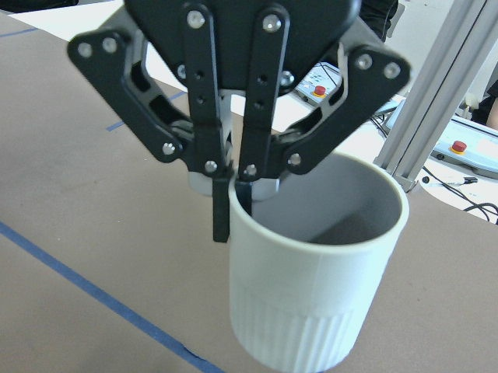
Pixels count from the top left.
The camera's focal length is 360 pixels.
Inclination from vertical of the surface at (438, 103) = 1°
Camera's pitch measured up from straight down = 52°
